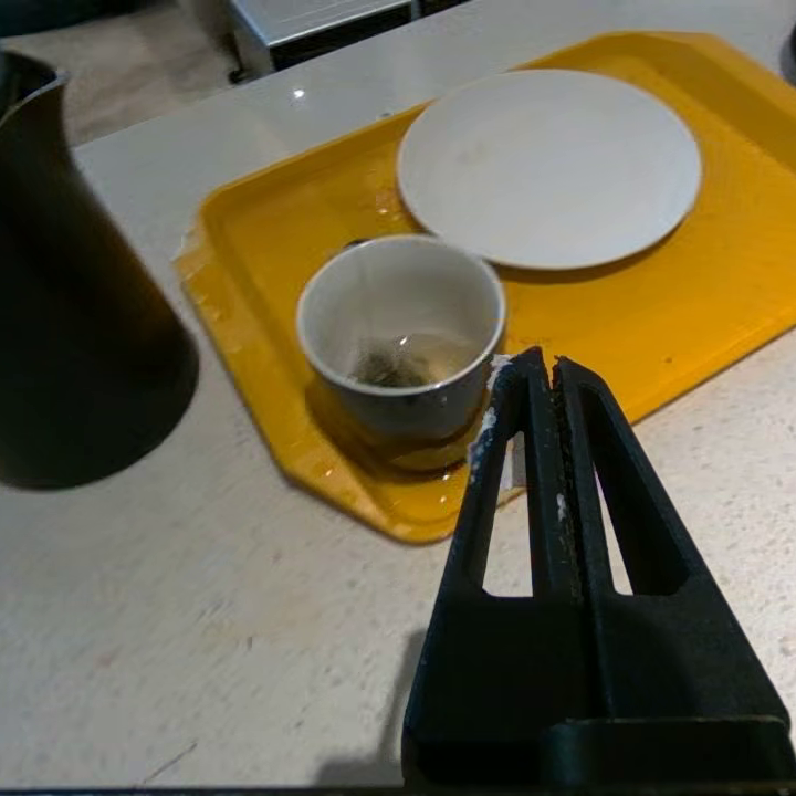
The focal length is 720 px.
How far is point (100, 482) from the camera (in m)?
0.376
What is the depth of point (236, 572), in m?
0.348
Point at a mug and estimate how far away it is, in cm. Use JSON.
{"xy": [402, 331], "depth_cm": 36.6}
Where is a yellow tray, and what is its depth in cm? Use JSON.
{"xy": [770, 221], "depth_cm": 47.5}
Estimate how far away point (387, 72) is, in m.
0.573
